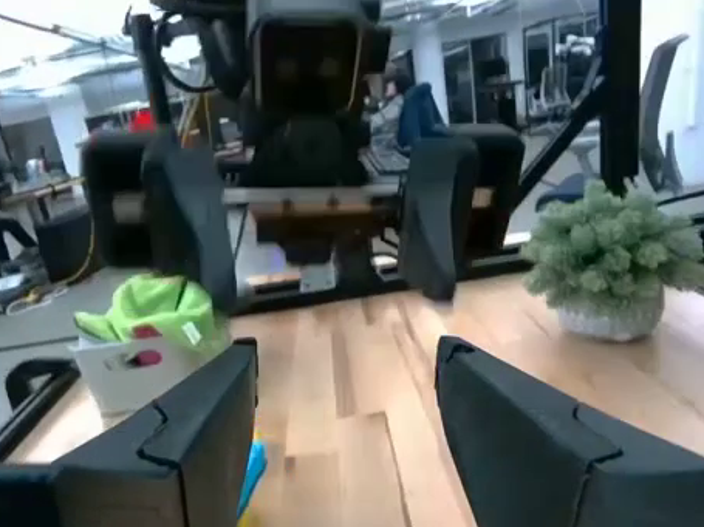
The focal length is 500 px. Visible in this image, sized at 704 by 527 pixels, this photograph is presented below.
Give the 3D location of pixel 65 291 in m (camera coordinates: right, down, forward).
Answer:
(-2.322, 0.225, 3.842)

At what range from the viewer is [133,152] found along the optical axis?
0.645 feet

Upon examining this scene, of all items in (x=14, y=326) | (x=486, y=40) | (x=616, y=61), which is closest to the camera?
(x=616, y=61)

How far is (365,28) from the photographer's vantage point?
0.210m

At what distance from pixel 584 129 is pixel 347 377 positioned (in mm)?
446

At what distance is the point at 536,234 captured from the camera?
1.666 ft

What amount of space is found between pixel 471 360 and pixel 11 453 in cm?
51.9

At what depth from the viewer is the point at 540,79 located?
202.46 inches

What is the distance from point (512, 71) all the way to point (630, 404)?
5223 mm

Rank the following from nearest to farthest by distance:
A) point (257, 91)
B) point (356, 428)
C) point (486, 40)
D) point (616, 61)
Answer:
point (257, 91) → point (356, 428) → point (616, 61) → point (486, 40)

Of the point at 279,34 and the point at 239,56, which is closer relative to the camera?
the point at 279,34

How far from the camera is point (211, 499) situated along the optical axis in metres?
0.069

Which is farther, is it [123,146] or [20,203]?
[20,203]

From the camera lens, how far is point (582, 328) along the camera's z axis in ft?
1.635

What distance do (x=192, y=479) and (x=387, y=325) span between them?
0.550m

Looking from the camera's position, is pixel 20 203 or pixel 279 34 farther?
pixel 20 203

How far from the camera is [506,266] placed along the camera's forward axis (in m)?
0.706

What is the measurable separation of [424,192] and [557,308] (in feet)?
1.162

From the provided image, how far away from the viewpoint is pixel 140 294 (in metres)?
0.535

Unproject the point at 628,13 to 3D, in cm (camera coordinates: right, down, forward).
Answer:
(32.3, -29.5, 62.3)

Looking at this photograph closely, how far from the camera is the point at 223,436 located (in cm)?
7.4

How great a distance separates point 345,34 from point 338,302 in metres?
0.510

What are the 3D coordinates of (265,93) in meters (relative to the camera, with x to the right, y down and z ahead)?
(-0.039, -0.075, 0.220)
